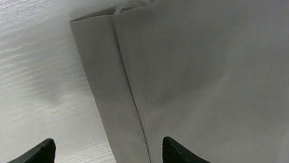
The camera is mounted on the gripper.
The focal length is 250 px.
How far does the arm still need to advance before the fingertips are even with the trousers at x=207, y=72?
1.9 inches
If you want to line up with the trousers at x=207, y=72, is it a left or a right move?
right
